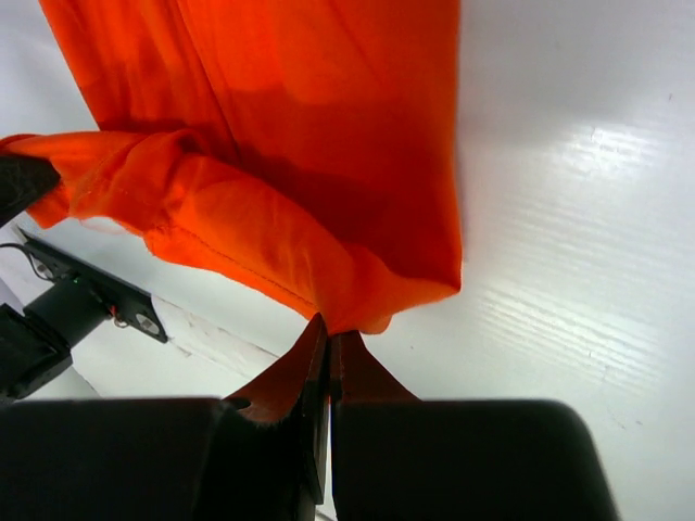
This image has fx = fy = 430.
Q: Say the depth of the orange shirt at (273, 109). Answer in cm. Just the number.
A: 18.2
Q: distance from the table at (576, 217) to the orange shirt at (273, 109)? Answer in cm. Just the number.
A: 12.9
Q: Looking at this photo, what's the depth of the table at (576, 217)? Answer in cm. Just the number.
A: 16.0
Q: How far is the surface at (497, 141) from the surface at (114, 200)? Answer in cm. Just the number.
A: 15.4
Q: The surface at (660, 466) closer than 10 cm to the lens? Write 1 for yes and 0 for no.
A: 0
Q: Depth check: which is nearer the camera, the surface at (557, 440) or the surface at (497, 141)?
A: surface at (557, 440)
